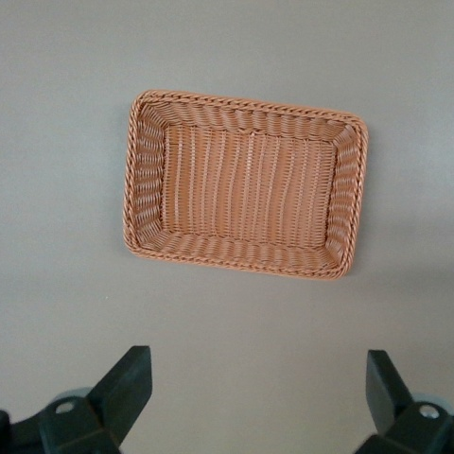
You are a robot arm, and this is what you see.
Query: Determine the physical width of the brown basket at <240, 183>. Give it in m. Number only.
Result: 0.341
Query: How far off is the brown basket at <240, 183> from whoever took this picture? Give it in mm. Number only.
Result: 588
